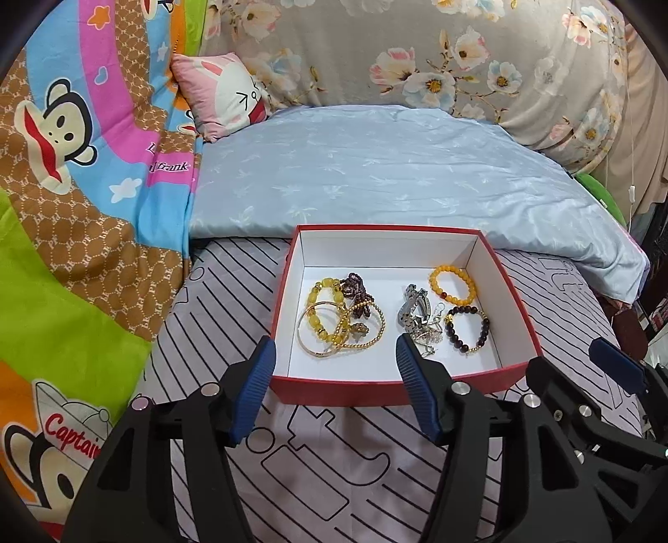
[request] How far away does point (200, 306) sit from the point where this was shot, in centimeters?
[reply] 28.1 centimeters.
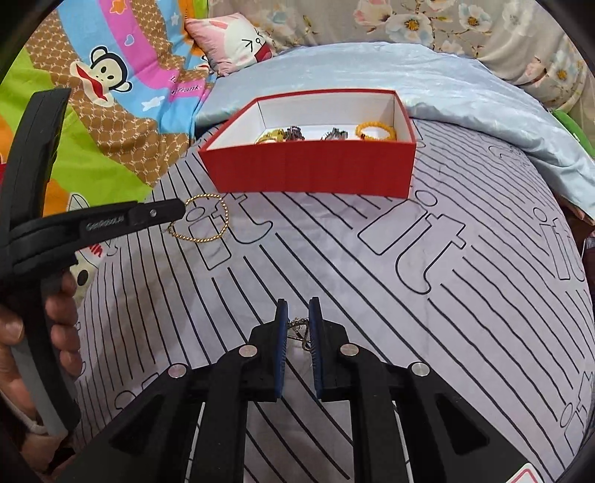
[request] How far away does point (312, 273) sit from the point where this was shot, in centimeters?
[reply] 19.1 centimeters.
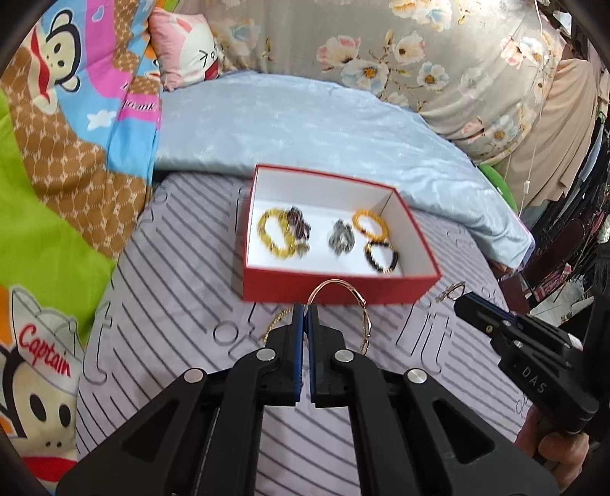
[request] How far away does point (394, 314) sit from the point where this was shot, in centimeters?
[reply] 27.7 centimeters.
